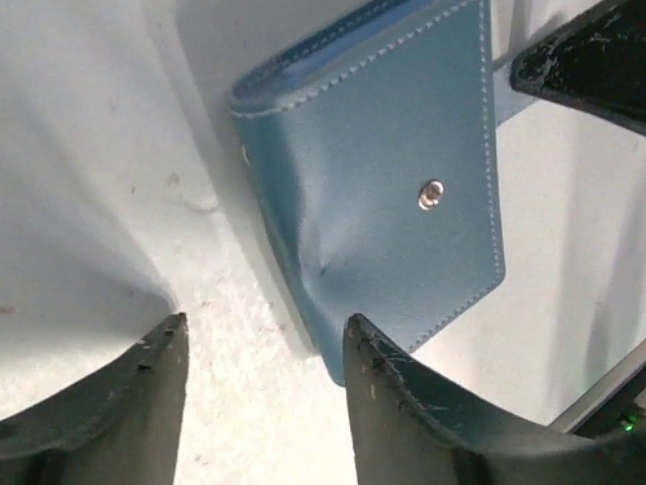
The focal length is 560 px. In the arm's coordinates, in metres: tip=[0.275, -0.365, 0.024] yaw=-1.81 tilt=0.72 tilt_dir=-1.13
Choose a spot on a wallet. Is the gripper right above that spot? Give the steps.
Wallet: pixel (362, 110)
Going straight down, the gripper lands at: (233, 304)
Offset right in the picture ~ 0.027 m
Offset up in the picture ~ 0.055 m
Picture right, in the arm's axes = (cos(yaw), sin(yaw)) = (cos(-1.81), sin(-1.81)) = (-0.237, -0.972)
Picture up, in the arm's axes = (-sin(yaw), cos(yaw)) = (0.972, -0.237)
Move = offset right * picture right + offset up * picture up = 0.027 * (-0.237, -0.972) + 0.055 * (0.972, -0.237) = (0.047, -0.039) m
New position = tip + move = (0.275, -0.365) + (0.047, -0.039) = (0.322, -0.404) m
Length of the move = sqrt(0.047**2 + (-0.039)**2) = 0.061 m
Lined up (within 0.02 m)? 0.061 >= 0.02, so no
